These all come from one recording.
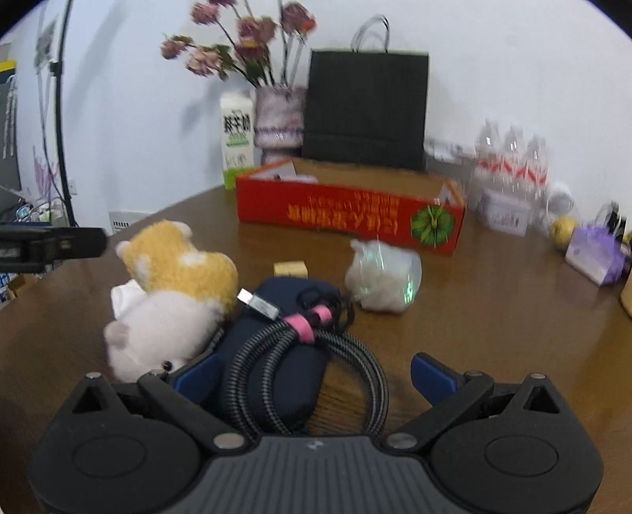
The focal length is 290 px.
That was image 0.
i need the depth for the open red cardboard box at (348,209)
38 cm

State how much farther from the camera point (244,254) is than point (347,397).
17 cm

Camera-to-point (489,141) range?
52 cm

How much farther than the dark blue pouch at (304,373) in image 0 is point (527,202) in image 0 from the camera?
33 cm

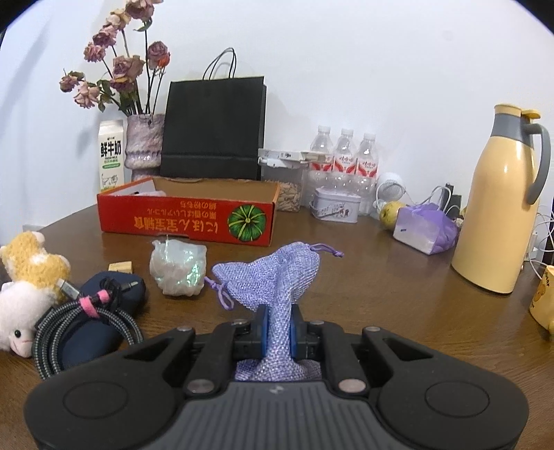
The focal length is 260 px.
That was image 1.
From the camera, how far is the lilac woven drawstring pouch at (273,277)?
16 cm

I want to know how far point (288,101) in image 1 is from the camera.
62 cm

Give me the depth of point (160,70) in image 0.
68 cm

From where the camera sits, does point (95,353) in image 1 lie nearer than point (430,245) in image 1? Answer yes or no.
yes

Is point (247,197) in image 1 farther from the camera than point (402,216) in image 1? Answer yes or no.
yes

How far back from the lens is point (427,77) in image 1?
54 cm

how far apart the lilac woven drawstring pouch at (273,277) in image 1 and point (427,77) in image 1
79 cm

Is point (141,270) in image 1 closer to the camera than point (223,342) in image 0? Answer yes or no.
no

